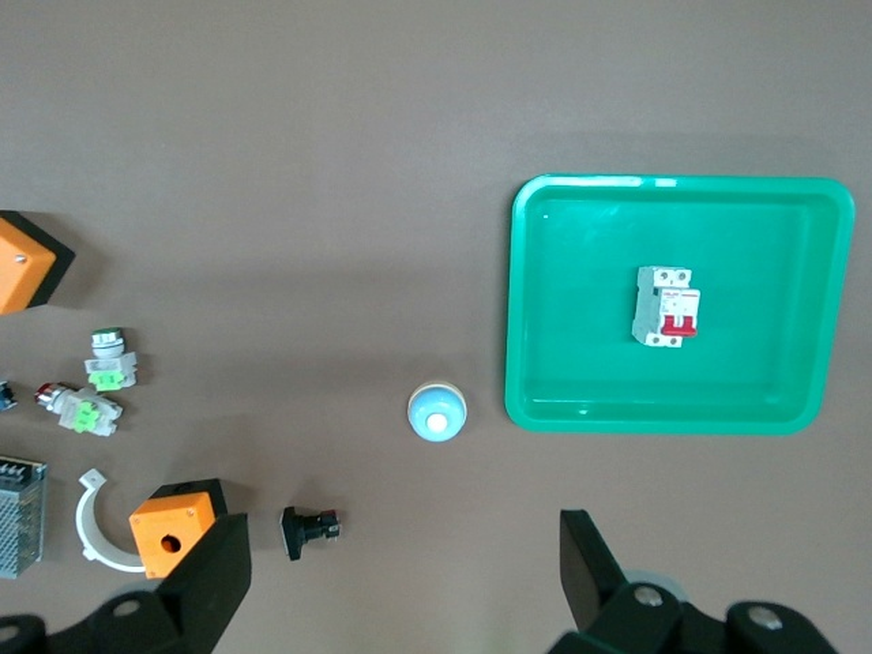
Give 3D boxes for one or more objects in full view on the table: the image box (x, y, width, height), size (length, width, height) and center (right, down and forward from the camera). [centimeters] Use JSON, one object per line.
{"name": "blue and white round button", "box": [407, 382, 60, 61], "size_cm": [5.8, 5.7, 3.9], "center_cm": [0.2, 9.0, 56.2]}

